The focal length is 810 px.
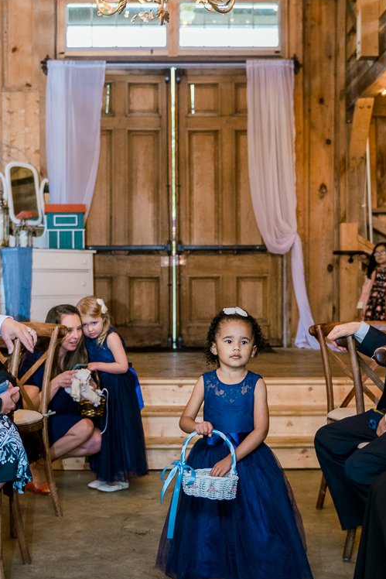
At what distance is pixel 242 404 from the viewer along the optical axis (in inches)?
119

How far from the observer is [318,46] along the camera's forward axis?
28.5 feet

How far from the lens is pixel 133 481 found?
4613 mm

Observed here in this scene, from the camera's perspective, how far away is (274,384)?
5333 millimetres

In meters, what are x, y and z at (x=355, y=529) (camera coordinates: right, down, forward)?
(0.66, 0.98, 3.23)

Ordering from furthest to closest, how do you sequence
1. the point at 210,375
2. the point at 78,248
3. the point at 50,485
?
the point at 78,248
the point at 50,485
the point at 210,375

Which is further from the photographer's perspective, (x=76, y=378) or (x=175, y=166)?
(x=175, y=166)

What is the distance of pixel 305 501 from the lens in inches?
164

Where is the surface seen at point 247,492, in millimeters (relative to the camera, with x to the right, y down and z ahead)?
(194, 720, 2822)

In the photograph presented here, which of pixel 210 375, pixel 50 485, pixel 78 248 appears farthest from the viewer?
pixel 78 248

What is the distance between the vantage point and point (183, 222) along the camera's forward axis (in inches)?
340

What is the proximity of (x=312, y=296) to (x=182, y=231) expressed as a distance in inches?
61.5

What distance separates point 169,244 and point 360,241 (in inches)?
78.4

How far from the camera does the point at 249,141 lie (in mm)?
8406

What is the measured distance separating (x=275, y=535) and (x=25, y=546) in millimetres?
1082

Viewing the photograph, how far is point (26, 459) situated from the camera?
2.85m

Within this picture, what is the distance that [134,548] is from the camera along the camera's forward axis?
11.3ft

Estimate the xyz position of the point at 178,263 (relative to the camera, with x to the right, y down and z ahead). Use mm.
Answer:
(-154, -272, 8575)

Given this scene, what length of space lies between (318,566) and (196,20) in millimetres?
6702

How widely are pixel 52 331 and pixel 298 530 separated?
154 cm

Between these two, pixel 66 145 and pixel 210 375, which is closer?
pixel 210 375

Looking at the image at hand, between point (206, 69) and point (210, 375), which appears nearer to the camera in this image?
point (210, 375)

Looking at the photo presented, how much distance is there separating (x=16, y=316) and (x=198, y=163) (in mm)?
2756
